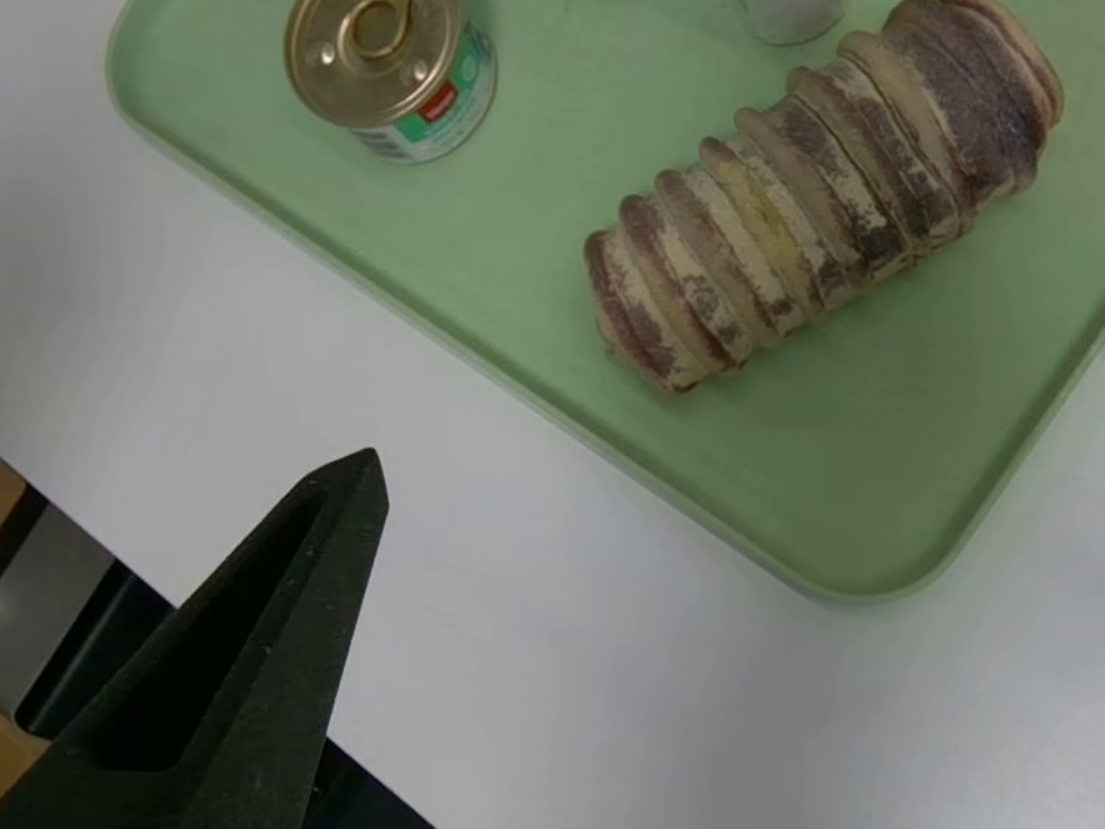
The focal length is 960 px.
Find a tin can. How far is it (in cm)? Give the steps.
Location: (387, 47)
Endpoints: (288, 73), (494, 73)
Span in the image = 494 - 288 = 206 px
Real span: about 7.0 cm
Distance = focal length * real span / span in the image = 960 * 7.0 / 206 = 32.6 cm
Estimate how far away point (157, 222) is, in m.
0.38
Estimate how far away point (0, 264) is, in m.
0.40
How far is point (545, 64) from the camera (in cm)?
34.3
